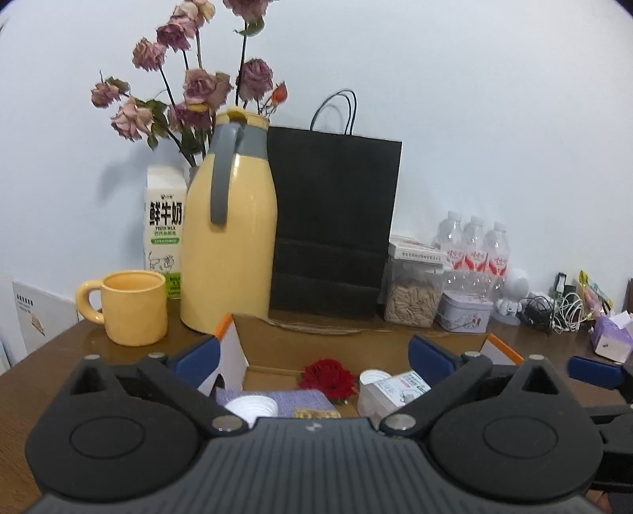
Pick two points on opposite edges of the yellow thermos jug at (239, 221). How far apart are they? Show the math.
Physical size ≈ 13.1 cm
Edges: (184, 216), (277, 225)
Apparent size = √((277 − 184)² + (225 − 216)²) = 93 px
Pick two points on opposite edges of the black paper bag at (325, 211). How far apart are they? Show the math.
Physical size ≈ 32.5 cm
Edges: (313, 314), (335, 133)
Apparent size = √((335 − 313)² + (314 − 133)²) = 182 px
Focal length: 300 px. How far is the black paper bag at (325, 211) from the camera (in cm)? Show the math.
Depth = focal length × physical size / apparent size = 300 × 32.5 / 182 = 53.6 cm
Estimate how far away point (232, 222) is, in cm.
36.1
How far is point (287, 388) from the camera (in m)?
0.301
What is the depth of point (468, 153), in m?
0.572
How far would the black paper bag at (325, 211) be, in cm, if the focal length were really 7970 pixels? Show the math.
Depth = focal length × physical size / apparent size = 7970 × 32.5 / 182 = 1423.2 cm
